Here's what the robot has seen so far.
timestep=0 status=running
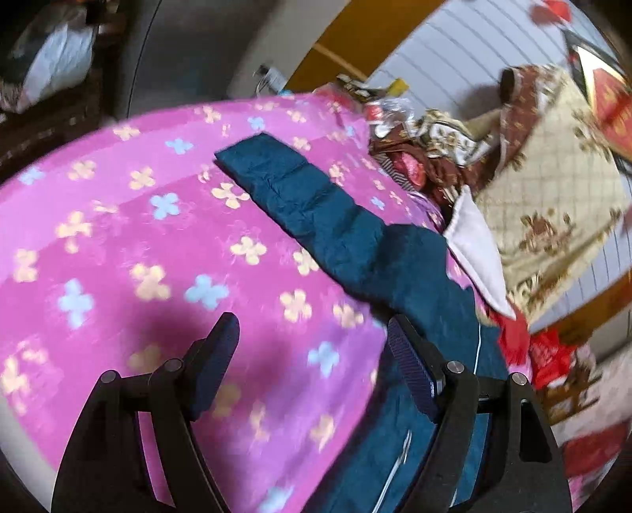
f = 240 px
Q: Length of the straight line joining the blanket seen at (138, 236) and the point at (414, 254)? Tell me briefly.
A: Approximately 0.361 m.
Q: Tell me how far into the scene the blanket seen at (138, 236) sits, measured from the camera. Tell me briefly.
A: The blanket seen at (138, 236) sits about 0.202 m away.
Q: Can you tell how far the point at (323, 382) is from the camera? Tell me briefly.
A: The point at (323, 382) sits about 0.239 m away.
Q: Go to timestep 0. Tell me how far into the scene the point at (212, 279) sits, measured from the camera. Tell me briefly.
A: 0.233 m from the camera.
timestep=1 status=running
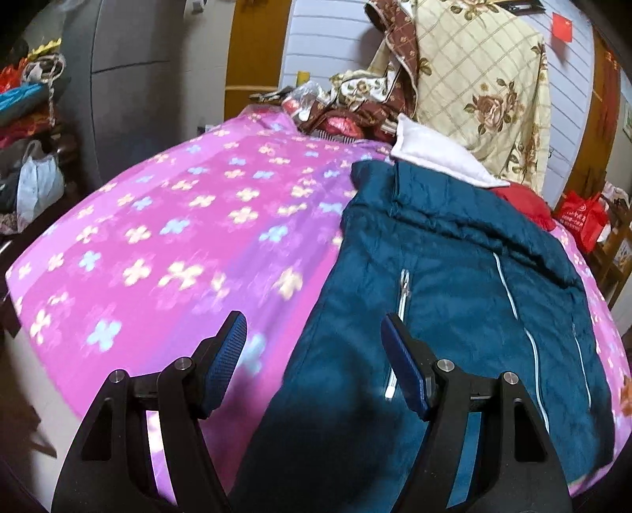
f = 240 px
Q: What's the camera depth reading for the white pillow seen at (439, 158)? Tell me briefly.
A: Roughly 0.657 m from the viewpoint.
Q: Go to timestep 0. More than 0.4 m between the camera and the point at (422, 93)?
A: yes
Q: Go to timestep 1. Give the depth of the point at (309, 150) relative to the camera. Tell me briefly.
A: It's about 0.621 m away.
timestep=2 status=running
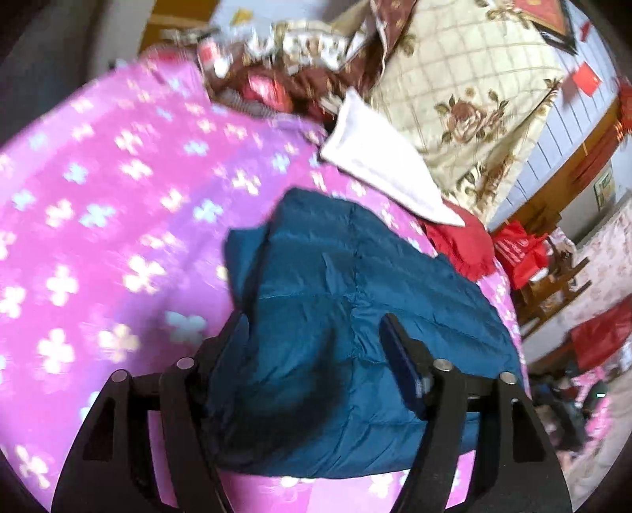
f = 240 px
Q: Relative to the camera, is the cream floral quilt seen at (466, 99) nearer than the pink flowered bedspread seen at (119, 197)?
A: no
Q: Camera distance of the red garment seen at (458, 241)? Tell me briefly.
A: Close to 0.559 m.
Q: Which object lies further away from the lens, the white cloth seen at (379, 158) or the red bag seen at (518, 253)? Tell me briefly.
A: Probably the red bag.
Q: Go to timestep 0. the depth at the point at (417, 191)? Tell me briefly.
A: Maybe 0.764 m.
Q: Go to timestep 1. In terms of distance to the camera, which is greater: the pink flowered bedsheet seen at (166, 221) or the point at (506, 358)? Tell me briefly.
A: The pink flowered bedsheet seen at (166, 221) is farther.
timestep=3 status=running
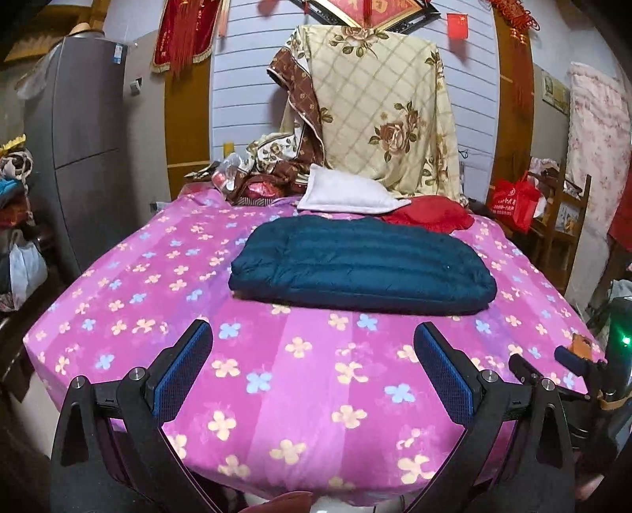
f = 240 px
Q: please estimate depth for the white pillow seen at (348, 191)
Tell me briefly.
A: I'd say 0.932 m.
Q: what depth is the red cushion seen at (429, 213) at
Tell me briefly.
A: Somewhere near 0.820 m.
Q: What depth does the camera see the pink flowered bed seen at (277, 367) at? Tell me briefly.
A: Somewhere near 0.328 m.
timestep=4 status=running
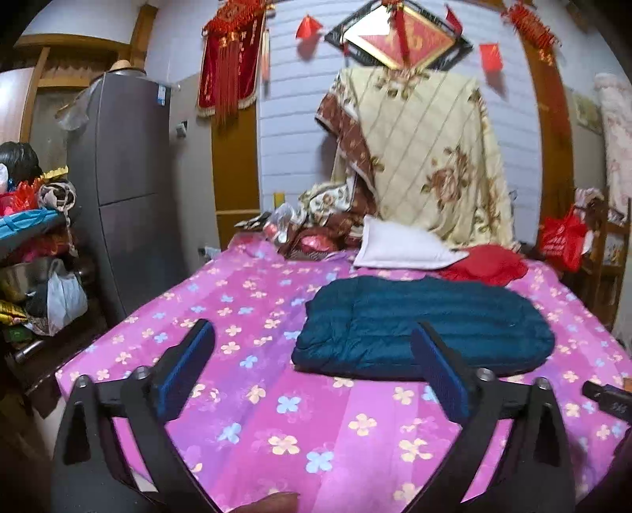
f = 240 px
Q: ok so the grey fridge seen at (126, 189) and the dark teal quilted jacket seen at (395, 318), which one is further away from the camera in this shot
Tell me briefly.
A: That's the grey fridge.
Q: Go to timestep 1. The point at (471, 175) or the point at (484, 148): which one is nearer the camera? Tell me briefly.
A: The point at (471, 175), I think.
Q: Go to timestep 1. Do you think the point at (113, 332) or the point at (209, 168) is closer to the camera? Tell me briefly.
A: The point at (113, 332).
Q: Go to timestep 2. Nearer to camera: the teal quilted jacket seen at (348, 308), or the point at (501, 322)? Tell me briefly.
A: That would be the teal quilted jacket seen at (348, 308).
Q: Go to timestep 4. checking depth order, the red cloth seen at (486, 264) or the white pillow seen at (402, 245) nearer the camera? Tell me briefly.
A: The red cloth, it seems.
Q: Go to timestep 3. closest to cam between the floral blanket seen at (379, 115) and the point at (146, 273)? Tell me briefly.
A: The nearer one is the point at (146, 273).
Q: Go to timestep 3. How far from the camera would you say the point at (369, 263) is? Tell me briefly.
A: 0.446 m or so.
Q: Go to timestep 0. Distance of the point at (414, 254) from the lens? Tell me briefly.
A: Its depth is about 0.344 m.
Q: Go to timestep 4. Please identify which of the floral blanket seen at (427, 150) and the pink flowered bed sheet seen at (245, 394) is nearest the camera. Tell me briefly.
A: Looks like the pink flowered bed sheet.
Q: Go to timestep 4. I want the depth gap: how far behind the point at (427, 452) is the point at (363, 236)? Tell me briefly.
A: That's about 0.811 m.
